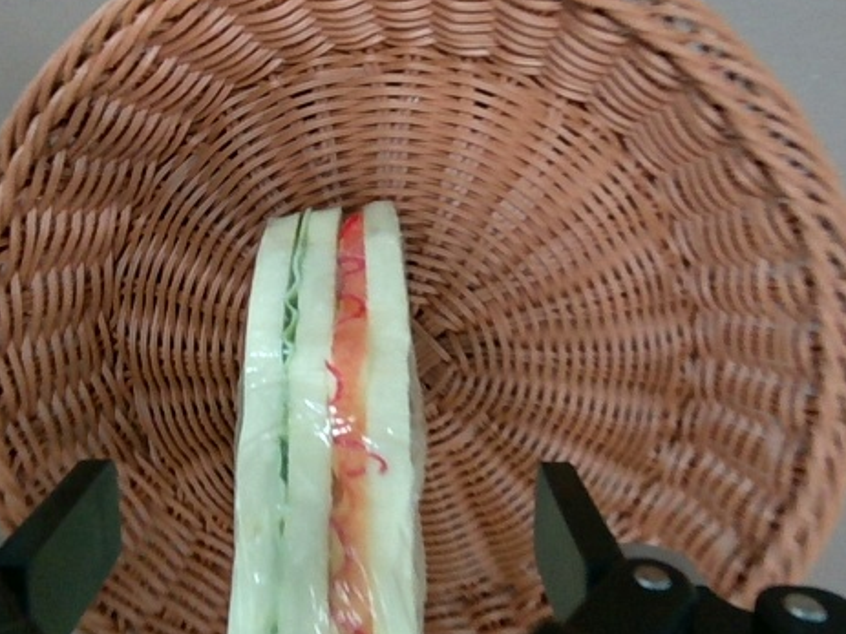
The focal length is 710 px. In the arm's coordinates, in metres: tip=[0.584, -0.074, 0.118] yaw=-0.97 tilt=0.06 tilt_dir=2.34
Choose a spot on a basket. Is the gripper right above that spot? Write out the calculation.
Basket: pixel (638, 280)
Spot straight below the gripper: (349, 407)
Gap right in the image ≈ 0.099 m
Gap up in the image ≈ 0.022 m
Image right, in the arm's axes = (cos(yaw), sin(yaw)) = (cos(-0.97), sin(-0.97)) = (0.565, -0.825)
Image up, in the arm's axes = (-sin(yaw), cos(yaw)) = (0.825, 0.565)
Move = gap right · image right + gap up · image up = 0.099 · (0.565, -0.825) + 0.022 · (0.825, 0.565) = (0.074, -0.069) m
New position = tip + move = (0.584, -0.074) + (0.074, -0.069) = (0.658, -0.143) m
Distance to move = √(0.074² + (-0.069)²) = 0.101 m
Lined up (within 0.02 m)? 0.101 ≥ 0.02, so no
